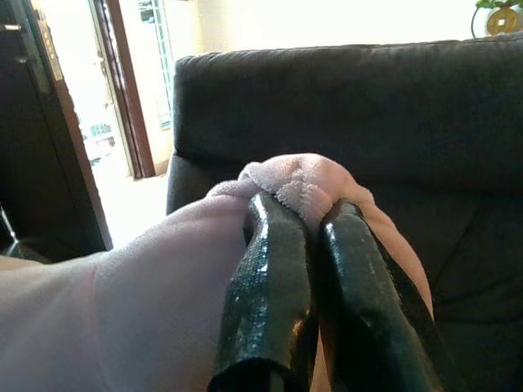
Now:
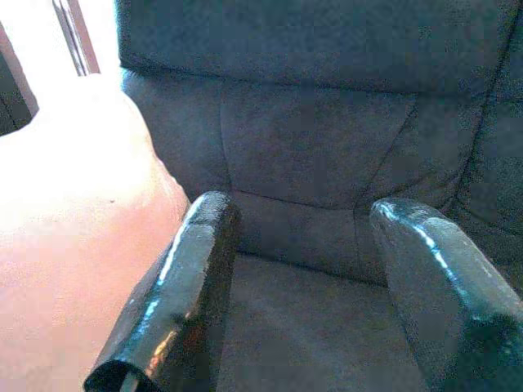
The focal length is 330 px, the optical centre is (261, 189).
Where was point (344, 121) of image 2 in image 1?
[403, 219]
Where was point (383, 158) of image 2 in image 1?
[448, 259]
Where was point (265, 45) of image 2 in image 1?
[321, 143]
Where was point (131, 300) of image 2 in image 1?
on the gripper
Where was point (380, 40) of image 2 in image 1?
[441, 143]
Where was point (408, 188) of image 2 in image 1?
[478, 293]
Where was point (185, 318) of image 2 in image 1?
on the gripper
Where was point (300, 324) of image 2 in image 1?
out of view
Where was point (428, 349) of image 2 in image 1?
on the gripper
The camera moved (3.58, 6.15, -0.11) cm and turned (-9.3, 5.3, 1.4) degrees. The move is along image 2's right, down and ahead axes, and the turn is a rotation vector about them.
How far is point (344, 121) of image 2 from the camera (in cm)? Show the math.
Match in image 1: (403, 219)
Lens distortion: small
Without the rotation = (403, 219) rotated by (9.3, -5.3, -1.4) degrees = (368, 162)
Parallax in y = 162 - 121 = 41 px
Pixels from centre = 162 - 189 = -27 px
Depth = (focal length * move down - pixels from centre * move ahead) / parallax = (330 * 6.15 - (-27) * (-0.11)) / 41 = (2029.5 - 2.97) / 41 = 2026.53 / 41 = 49.4 cm
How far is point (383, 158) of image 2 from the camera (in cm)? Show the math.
Match in image 1: (448, 259)
Lens distortion: small
Without the rotation = (448, 259) rotated by (9.3, -5.3, -1.4) degrees = (407, 199)
Parallax in y = 199 - 158 = 41 px
Pixels from centre = 199 - 189 = 10 px
Depth = (focal length * move down - pixels from centre * move ahead) / parallax = (330 * 6.15 - 10 * (-0.11)) / 41 = (2029.5 - (-1.1)) / 41 = 2030.6 / 41 = 49.5 cm
